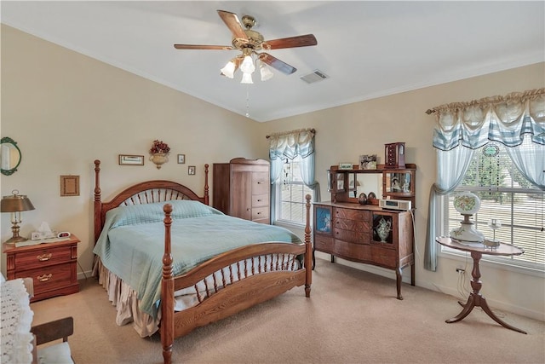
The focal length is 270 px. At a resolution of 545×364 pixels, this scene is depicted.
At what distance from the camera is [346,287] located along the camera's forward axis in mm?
3461

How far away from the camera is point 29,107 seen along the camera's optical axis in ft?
10.8

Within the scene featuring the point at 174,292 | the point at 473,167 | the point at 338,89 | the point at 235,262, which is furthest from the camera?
the point at 338,89

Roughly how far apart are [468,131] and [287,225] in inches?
126

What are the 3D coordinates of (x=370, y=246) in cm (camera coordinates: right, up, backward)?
(122, -80, -338)

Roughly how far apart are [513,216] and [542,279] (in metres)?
0.63

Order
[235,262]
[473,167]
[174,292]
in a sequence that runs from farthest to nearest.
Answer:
[473,167], [235,262], [174,292]

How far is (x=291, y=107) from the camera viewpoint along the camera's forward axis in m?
4.87

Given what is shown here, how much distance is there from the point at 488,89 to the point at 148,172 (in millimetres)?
4554

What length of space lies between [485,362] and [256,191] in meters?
3.69

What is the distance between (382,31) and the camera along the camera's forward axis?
8.38ft

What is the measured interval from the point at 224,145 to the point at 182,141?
820mm

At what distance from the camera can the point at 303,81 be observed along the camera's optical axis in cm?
378

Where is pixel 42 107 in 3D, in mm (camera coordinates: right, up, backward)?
(-2844, 915, -3377)

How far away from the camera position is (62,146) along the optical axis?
11.6ft

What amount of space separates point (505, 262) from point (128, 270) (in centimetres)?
388

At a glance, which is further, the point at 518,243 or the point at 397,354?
the point at 518,243

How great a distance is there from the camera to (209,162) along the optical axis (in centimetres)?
496

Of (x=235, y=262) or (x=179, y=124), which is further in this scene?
(x=179, y=124)

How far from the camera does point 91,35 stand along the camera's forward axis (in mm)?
3264

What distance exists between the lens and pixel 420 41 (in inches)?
104

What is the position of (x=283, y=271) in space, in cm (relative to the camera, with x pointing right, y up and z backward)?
(11, -96, -293)

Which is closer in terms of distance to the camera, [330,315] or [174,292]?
[174,292]
